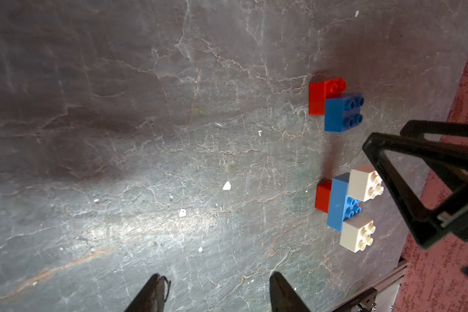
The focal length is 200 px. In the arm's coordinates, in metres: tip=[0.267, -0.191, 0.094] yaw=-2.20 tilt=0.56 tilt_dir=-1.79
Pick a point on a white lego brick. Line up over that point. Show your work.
White lego brick: at (358, 228)
Going straight down, the gripper lands at: (167, 214)
Gap right in the picture ≈ 0.206 m
Gap up in the picture ≈ -0.044 m
Picture right, in the arm's axes = (cos(yaw), sin(yaw)) = (cos(-2.20), sin(-2.20)) = (-0.589, -0.808)
Picture up, in the arm's axes = (-sin(yaw), cos(yaw)) = (0.808, -0.589)
Move = gap right · picture right + gap up · picture up = 0.206 · (-0.589, -0.808) + (-0.044) · (0.808, -0.589) = (-0.157, -0.141) m
Goal = tip + move = (0.267, -0.191) + (-0.157, -0.141) = (0.110, -0.332) m
Distance to move = √((-0.157)² + (-0.141)²) = 0.211 m
Lined up before moving (within 0.02 m)? 0.211 ≥ 0.02, so no
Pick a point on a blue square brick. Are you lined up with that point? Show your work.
Blue square brick: at (342, 107)
Going straight down, the gripper lands at: (167, 214)
Gap right in the picture ≈ 0.165 m
Gap up in the picture ≈ 0.082 m
Picture right, in the arm's axes = (cos(yaw), sin(yaw)) = (cos(-2.20), sin(-2.20)) = (-0.589, -0.808)
Picture up, in the arm's axes = (-sin(yaw), cos(yaw)) = (0.808, -0.589)
Move = gap right · picture right + gap up · picture up = 0.165 · (-0.589, -0.808) + 0.082 · (0.808, -0.589) = (-0.031, -0.182) m
Goal = tip + move = (0.267, -0.191) + (-0.031, -0.182) = (0.236, -0.373) m
Distance to move = √((-0.031)² + (-0.182)²) = 0.185 m
Lined up (within 0.02 m)? 0.185 ≥ 0.02, so no
